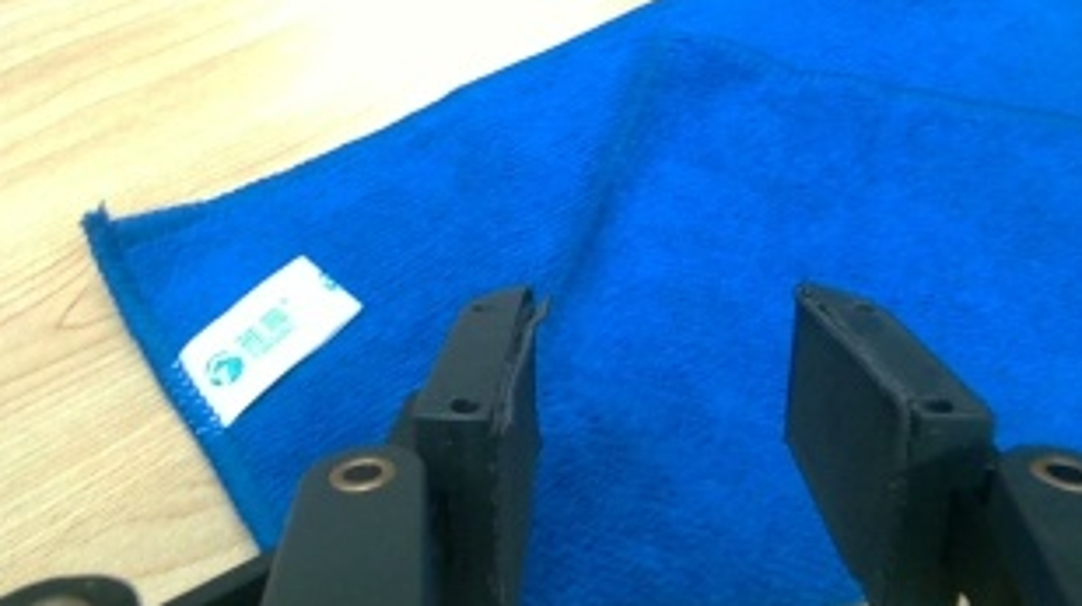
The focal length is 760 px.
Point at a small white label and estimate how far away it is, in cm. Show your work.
Pixel: (299, 310)
Edge pixels: (200, 391), (327, 281)
Size in pixels = √((327 - 200)² + (391 - 281)²) = 168 px
Actual size ≈ 3.4 cm
Distance = focal length · actual size / size in pixels = 760 · 3.4 / 168 = 15.4 cm
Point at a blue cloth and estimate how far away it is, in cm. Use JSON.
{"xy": [908, 120], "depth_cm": 20.6}
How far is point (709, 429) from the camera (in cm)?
15.3
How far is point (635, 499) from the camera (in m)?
0.144
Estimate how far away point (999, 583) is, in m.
0.066
